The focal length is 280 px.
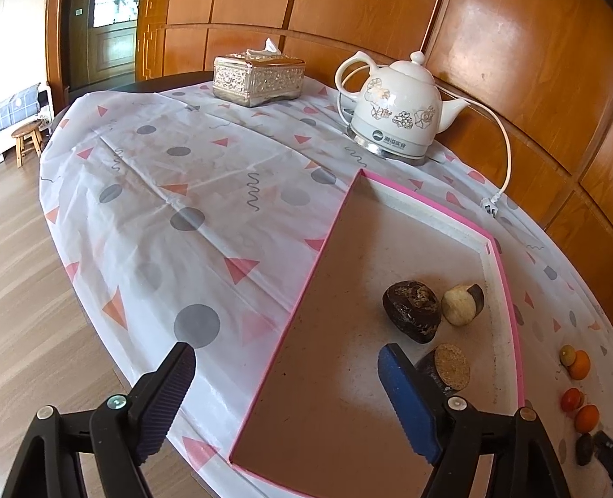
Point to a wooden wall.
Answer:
(512,48)

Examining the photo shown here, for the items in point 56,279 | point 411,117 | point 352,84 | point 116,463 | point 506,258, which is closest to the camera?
point 116,463

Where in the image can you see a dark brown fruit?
(412, 311)

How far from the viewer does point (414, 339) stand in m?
0.177

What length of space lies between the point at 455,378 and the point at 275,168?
10.79 inches

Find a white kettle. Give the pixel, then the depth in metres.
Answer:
[395, 112], 0.370 metres

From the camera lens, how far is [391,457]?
121 mm

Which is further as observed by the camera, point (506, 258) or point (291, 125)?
point (291, 125)

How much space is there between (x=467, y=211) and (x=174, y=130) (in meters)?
0.432

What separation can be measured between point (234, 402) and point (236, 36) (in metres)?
0.933

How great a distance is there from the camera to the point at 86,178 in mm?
233

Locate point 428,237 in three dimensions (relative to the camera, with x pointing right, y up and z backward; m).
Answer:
(0.133, 0.014, -0.280)

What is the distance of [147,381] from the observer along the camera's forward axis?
0.237 ft

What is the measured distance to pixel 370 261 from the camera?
0.231 metres

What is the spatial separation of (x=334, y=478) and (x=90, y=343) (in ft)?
0.639

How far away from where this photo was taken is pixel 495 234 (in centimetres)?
33.3

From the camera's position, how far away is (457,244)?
28.9cm

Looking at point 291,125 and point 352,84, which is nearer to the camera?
point 291,125

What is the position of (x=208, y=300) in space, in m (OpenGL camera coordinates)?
(-0.064, -0.034, -0.170)

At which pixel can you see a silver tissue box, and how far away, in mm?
(259,77), 434 mm

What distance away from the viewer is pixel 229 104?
1.485 ft

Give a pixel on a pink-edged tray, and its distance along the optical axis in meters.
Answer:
(363, 399), 0.146 meters
